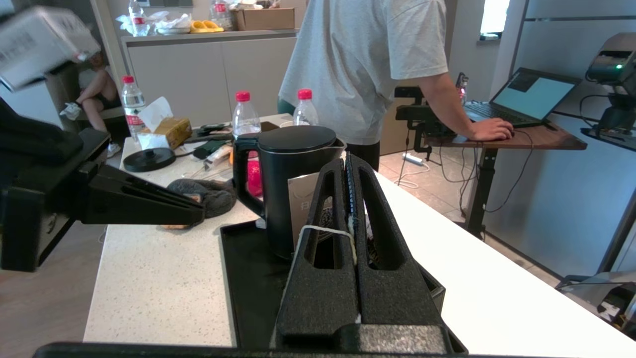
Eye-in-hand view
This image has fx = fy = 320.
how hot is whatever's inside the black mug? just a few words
can't tell from a photo

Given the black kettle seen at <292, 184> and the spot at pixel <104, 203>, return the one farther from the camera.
The black kettle seen at <292, 184>.

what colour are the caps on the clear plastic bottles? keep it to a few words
pinkish red

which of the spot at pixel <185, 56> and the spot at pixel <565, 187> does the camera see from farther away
The spot at pixel <185, 56>.

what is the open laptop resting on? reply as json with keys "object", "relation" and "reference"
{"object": "laptop", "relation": "on", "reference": "brown desk"}

